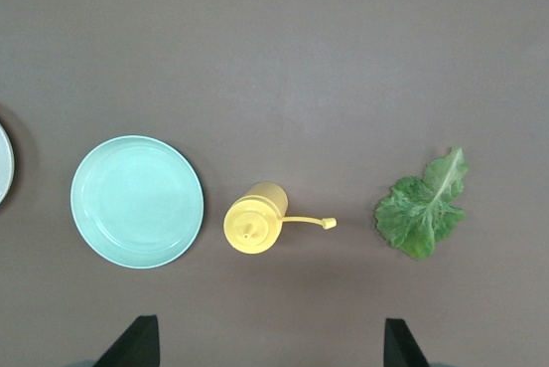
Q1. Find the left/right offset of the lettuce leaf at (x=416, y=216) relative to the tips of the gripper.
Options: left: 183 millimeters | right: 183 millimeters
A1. right: 183 millimeters

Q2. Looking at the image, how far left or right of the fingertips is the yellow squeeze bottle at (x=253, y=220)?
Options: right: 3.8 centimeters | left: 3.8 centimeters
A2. left: 3.8 centimeters

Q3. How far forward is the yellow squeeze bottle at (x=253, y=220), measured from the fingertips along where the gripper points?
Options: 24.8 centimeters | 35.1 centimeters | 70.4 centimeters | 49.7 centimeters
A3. 24.8 centimeters

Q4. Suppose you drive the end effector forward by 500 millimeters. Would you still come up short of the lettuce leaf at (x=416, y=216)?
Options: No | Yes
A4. No

